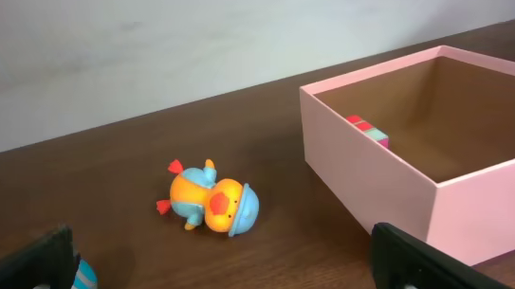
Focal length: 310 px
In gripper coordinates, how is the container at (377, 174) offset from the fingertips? right 11.9 cm; down 6.4 cm; forward 13.2 cm
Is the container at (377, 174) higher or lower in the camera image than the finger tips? higher
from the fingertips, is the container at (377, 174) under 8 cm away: no
